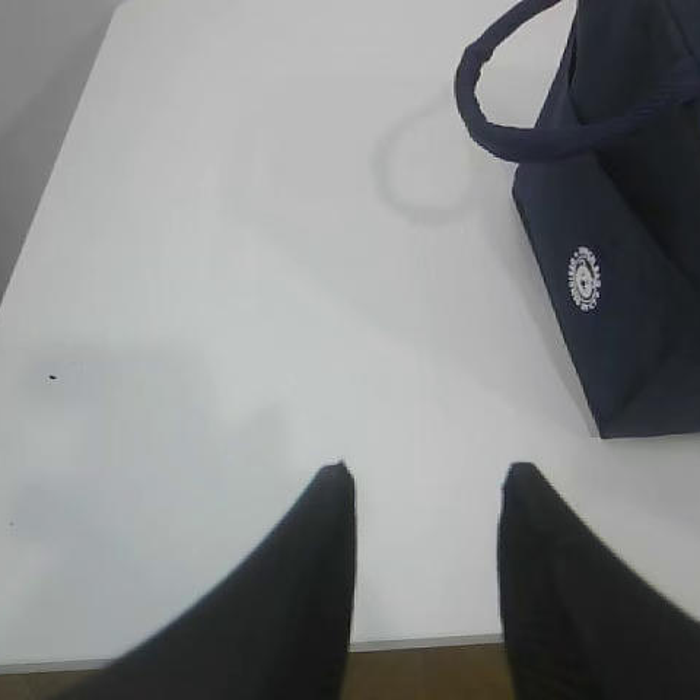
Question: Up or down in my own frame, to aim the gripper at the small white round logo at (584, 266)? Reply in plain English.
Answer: To aim directly at the small white round logo at (584, 266), the end effector must shift, in its own frame, down.

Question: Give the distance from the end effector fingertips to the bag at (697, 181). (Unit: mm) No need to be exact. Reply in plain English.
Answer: Measured at the fingertips, my distance to the bag at (697, 181) is 205 mm.

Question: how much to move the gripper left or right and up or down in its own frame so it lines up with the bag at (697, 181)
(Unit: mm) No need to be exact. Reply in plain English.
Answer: To line the gripper up with the bag at (697, 181) in its own frame, it should move 103 mm to the right and 29 mm up.

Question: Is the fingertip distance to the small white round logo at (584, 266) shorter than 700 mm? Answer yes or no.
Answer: yes

